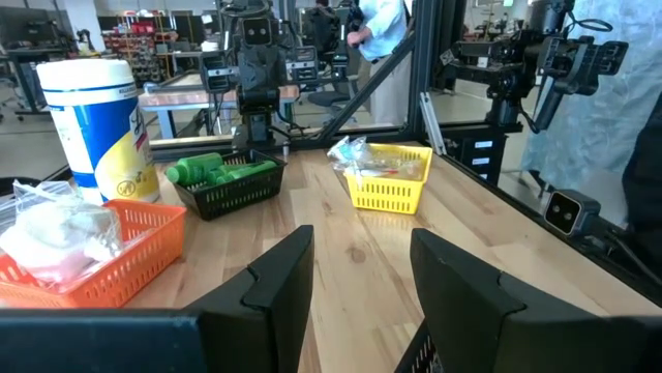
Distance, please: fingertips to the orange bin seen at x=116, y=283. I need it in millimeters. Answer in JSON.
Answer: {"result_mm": 299}
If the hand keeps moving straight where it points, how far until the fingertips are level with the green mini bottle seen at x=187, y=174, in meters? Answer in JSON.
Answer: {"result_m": 0.351}
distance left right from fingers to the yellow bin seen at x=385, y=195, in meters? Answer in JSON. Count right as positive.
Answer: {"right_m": 0.060}
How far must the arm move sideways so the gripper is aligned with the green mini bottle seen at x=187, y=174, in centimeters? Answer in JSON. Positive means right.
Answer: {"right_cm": -21.6}
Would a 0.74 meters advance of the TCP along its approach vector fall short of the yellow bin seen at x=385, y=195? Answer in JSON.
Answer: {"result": false}
